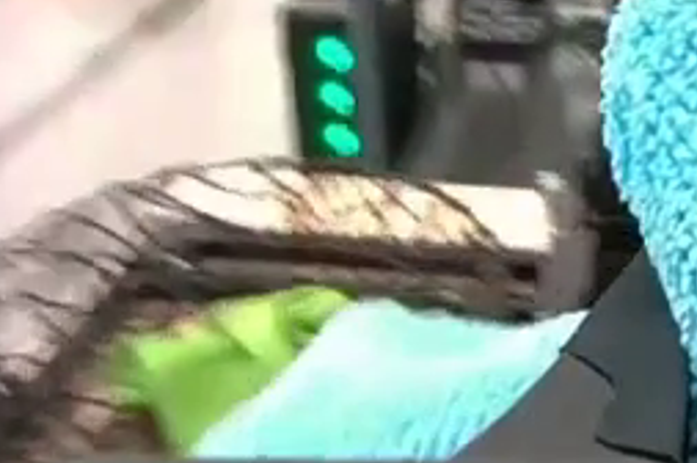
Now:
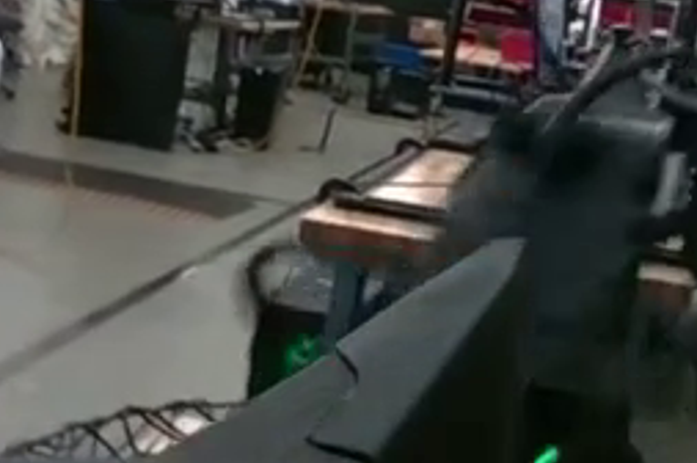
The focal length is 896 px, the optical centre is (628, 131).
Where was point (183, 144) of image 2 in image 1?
out of view
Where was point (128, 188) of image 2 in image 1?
out of view
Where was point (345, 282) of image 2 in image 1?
out of view
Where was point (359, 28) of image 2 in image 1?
out of view
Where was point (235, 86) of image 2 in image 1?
out of view
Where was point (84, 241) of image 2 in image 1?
out of view
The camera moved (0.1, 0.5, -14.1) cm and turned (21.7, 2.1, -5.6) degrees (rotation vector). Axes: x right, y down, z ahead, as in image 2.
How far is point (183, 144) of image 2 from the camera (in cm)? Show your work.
In image 1: out of view, so can't triangulate
Estimated depth ≈ 562.7 cm
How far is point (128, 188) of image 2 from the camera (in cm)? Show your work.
In image 1: out of view, so can't triangulate
Estimated depth ≈ 468.9 cm
